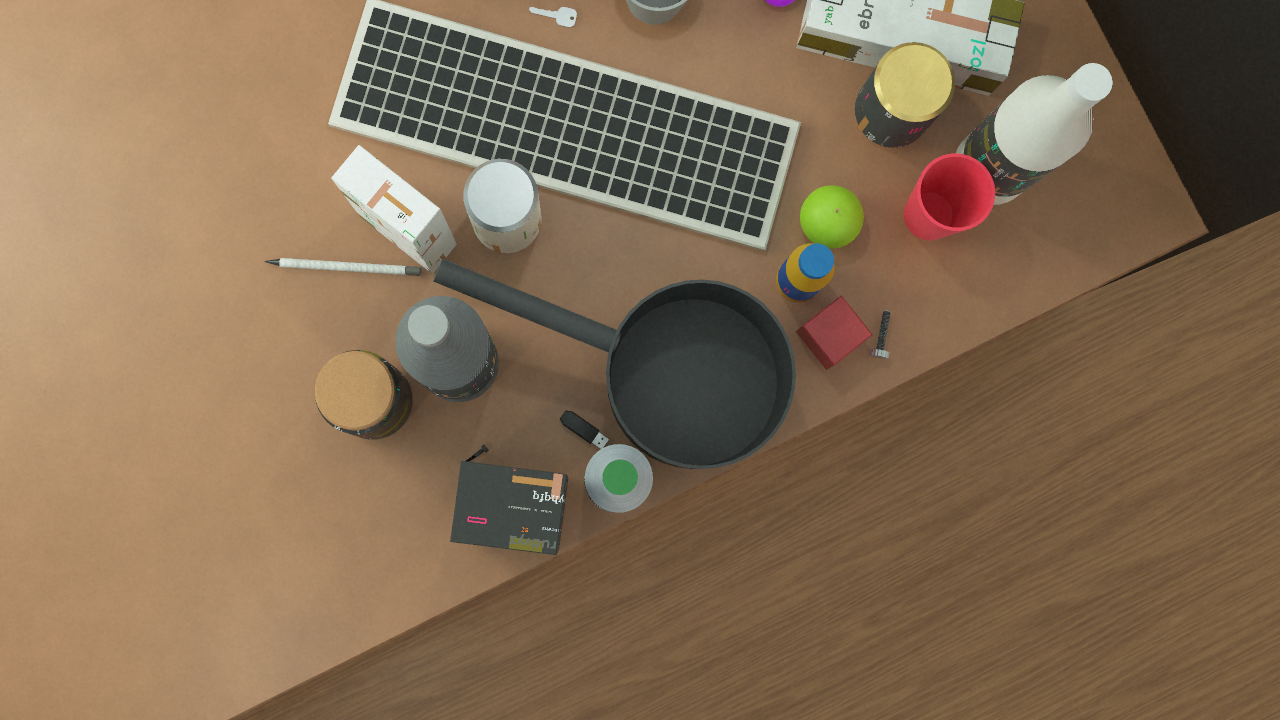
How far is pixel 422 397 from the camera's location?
147.3 cm

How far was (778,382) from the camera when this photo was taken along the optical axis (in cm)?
147.4

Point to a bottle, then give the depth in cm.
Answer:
[1037, 129], 129.9 cm

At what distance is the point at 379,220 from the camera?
1351 mm

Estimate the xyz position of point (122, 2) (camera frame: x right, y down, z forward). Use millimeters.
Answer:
(-498, -344, 1499)

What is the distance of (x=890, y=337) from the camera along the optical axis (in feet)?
4.91

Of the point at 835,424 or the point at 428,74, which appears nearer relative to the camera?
the point at 428,74

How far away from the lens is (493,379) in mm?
1464

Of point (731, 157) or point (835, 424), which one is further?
point (835, 424)

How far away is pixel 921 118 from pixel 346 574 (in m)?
0.68

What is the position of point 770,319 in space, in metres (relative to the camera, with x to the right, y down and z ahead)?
(0.118, -0.037, 1.409)

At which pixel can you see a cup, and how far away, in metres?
(949, 197), 1.497 metres

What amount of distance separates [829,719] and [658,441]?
0.76m

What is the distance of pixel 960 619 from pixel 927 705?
0.12 metres

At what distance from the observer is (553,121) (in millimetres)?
1486

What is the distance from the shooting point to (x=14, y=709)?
4.696ft

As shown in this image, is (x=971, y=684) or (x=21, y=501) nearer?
(x=21, y=501)

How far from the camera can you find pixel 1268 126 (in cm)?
140.6

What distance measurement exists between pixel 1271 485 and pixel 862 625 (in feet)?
1.96
